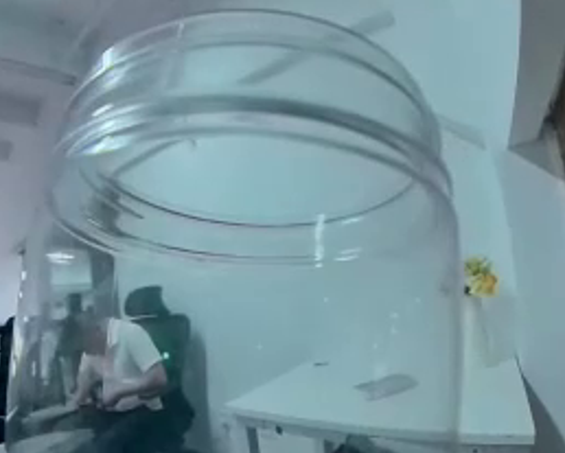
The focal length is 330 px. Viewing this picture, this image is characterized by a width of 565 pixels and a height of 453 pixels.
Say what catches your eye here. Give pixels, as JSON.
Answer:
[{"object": "clear cup", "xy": [255, 362]}]

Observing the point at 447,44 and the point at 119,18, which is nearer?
the point at 447,44

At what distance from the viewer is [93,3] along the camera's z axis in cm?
209.9

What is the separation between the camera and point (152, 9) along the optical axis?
215.7 cm

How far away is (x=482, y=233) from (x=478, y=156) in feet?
0.89

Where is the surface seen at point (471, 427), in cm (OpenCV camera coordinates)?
(41.2, 40.3, 59.1)

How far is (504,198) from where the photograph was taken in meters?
0.97

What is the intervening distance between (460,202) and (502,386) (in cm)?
63.8

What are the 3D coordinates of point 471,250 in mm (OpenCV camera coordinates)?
(677, 74, 1138)

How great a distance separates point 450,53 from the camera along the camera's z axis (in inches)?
42.19

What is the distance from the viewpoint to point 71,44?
242.7 cm

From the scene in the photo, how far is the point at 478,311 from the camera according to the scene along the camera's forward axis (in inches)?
38.62

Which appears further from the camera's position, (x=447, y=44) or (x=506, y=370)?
(x=447, y=44)

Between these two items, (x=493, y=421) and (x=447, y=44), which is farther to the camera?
(x=447, y=44)

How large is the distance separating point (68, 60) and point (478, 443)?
3.55 meters

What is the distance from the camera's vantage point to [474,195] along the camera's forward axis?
115.0 centimetres

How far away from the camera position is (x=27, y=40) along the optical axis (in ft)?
6.94

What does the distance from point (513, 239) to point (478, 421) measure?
0.57 meters
